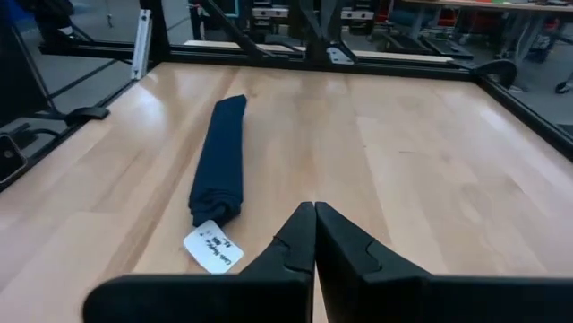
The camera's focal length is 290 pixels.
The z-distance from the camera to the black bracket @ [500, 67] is 64.7 cm.
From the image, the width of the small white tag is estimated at 3.3 cm.
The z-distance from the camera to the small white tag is 26.0 cm.
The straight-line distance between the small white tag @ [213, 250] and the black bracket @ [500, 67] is 73.1 cm.
